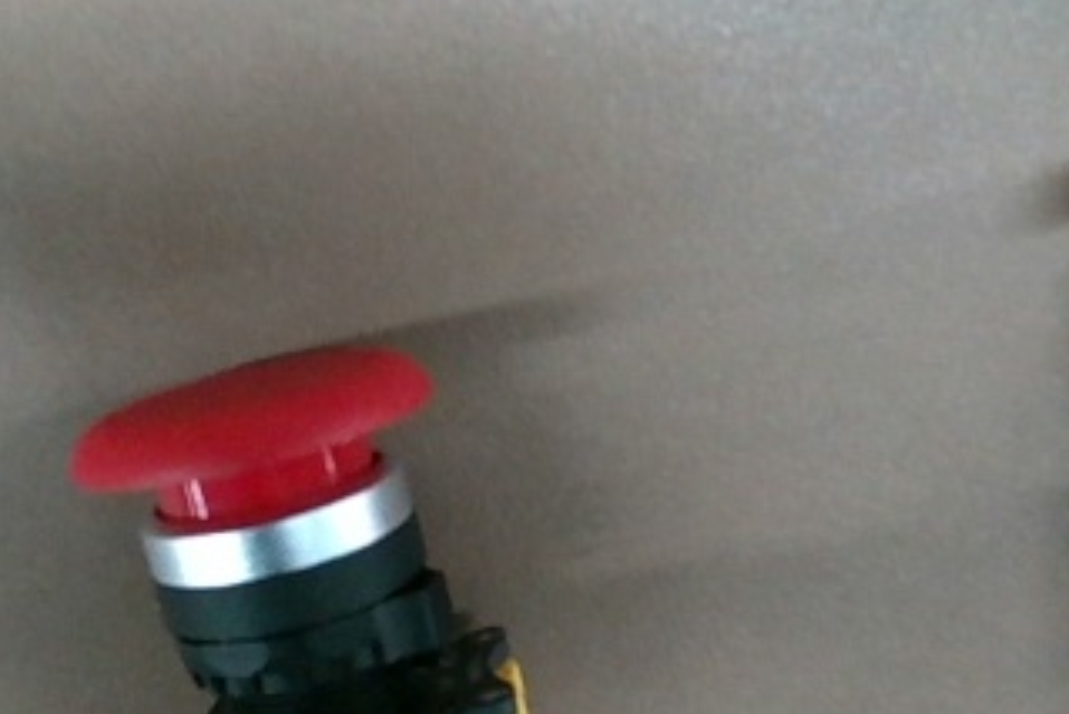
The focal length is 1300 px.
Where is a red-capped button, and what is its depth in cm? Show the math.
Pixel: (253, 444)
Opposite edges: (112, 492), (429, 386)
Size in the image = √((429 − 112)² + (492 − 386)²) = 334 px
Real size ≈ 3.5 cm
Depth = focal length × real size ÷ size in the image = 1300 × 3.5 ÷ 334 = 13.6 cm
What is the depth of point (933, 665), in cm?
16.6
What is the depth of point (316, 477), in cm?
13.4
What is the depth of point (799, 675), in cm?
16.7
